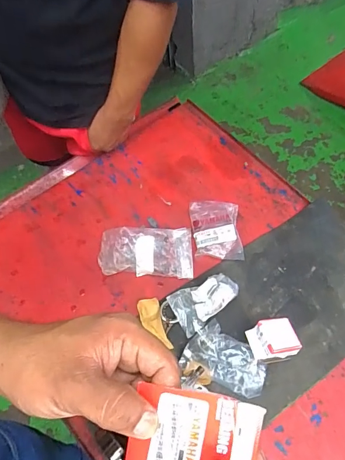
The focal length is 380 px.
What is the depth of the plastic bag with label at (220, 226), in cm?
73.5
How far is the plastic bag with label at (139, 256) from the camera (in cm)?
70.4
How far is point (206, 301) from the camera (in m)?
0.651
